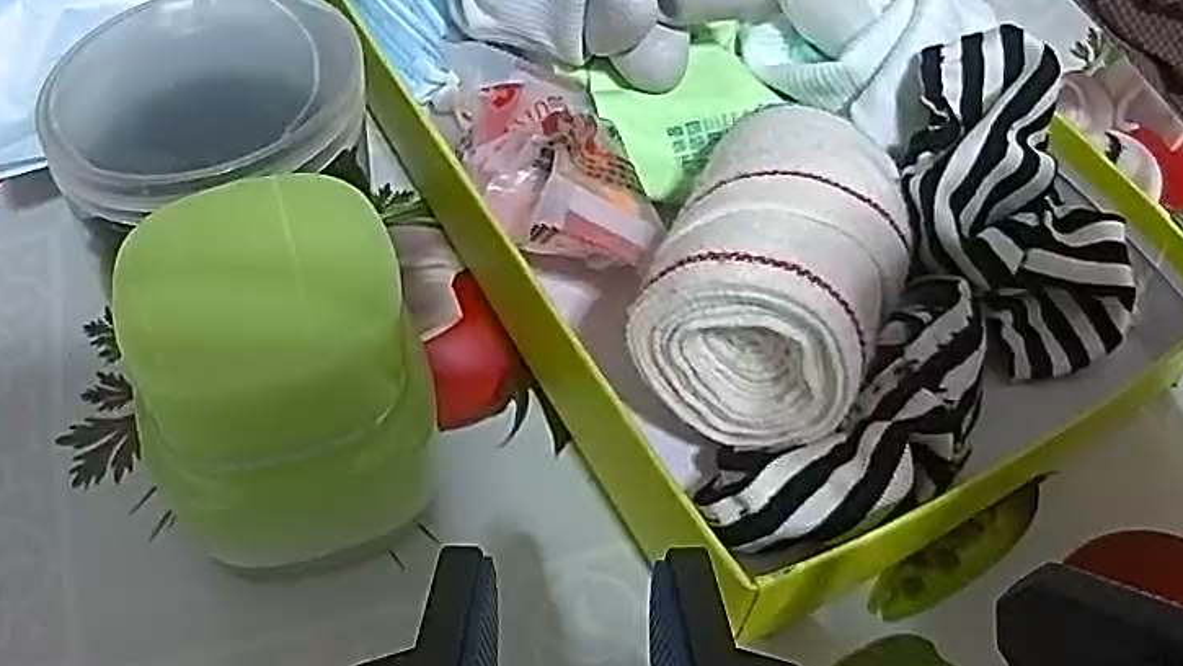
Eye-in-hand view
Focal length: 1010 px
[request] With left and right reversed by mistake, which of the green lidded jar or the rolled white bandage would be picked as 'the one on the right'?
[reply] the green lidded jar
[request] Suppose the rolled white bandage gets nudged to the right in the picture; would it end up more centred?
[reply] no
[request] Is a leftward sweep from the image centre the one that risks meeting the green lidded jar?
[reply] yes
